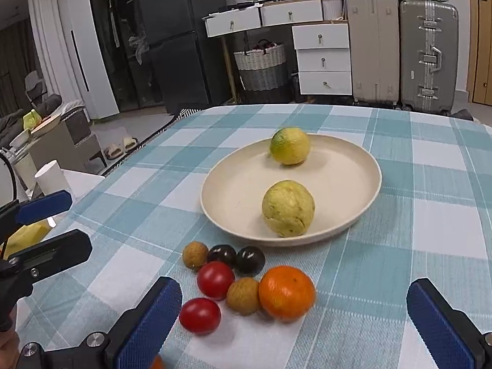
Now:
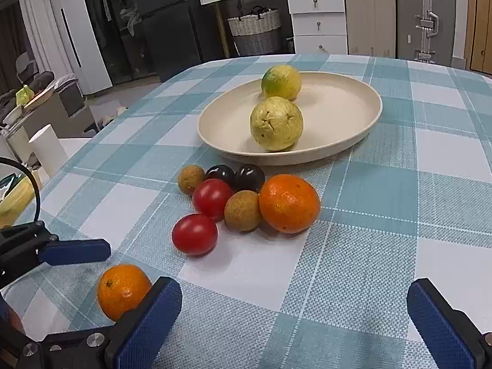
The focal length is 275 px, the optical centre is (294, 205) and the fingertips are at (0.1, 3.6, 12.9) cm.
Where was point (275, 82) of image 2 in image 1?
[283, 148]
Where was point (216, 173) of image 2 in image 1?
[218, 254]
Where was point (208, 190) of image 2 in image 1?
[212, 273]
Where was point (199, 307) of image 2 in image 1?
out of view
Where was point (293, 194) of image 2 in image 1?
[290, 289]
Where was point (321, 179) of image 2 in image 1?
[319, 260]
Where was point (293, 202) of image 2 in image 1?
[290, 297]
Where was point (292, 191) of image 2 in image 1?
[290, 286]
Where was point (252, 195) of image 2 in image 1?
[252, 283]
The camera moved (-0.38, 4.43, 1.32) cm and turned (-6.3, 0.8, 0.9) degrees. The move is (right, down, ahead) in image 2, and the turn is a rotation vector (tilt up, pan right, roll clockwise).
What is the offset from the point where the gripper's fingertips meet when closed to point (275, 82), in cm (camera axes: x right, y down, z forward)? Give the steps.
In image 1: (283, 148)
Lens distortion: too large to triangulate
Depth: about 30.8 cm
Right of the camera: about -2.4 cm
Down from the camera: about -14.8 cm
From the fingertips = (right, down, depth) - fingertips = (-2.4, -14.8, 30.8) - (0.1, 3.6, 12.9) = (-2.5, -18.4, 17.9) cm
Would the fingertips close on that exact spot? no
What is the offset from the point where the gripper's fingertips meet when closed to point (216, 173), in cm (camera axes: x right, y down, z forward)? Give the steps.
In image 1: (218, 254)
Lens distortion: small
Without the rotation = (218, 254) rotated by (6.3, -0.8, -0.9) degrees = (215, 225)
Parallax in y = 225 - 173 = 52 px
Pixels from centre = 225 - 205 = 20 px
Depth = (focal length * move down - pixels from centre * move ahead) / parallax = (275 * 4.43 - 20 * 1.32) / 52 = (1218.25 - 26.4) / 52 = 1191.85 / 52 = 22.9 cm
Right of the camera: about -6.8 cm
Down from the camera: about -2.7 cm
From the fingertips = (right, down, depth) - fingertips = (-6.8, -2.7, 22.9) - (0.1, 3.6, 12.9) = (-6.9, -6.3, 10.0) cm
Would the fingertips close on that exact spot? no
